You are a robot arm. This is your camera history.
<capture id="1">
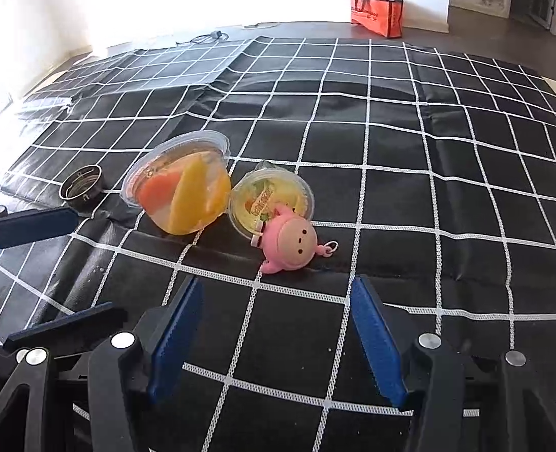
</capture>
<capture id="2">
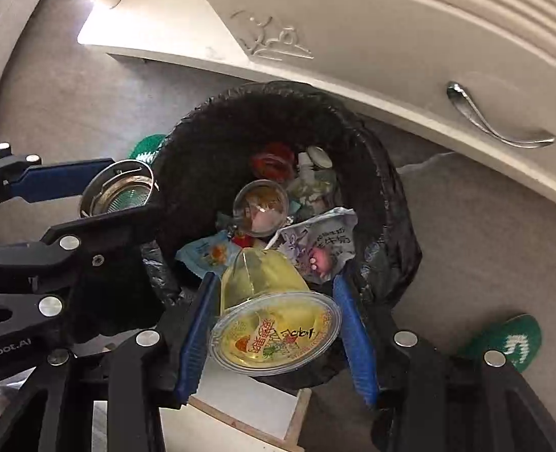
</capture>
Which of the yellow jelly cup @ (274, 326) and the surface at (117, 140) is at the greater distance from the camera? surface at (117, 140)
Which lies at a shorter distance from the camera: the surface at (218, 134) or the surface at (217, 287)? surface at (217, 287)
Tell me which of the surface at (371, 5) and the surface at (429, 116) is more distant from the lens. surface at (429, 116)
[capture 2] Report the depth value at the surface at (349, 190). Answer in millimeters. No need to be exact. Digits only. 335
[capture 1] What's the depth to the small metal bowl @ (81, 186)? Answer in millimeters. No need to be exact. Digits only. 227
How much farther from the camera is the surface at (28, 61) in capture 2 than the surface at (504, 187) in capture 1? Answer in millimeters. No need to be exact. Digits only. 409
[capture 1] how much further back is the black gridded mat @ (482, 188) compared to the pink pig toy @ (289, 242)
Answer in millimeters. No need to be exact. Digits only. 30
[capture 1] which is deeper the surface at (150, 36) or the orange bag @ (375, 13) surface at (150, 36)
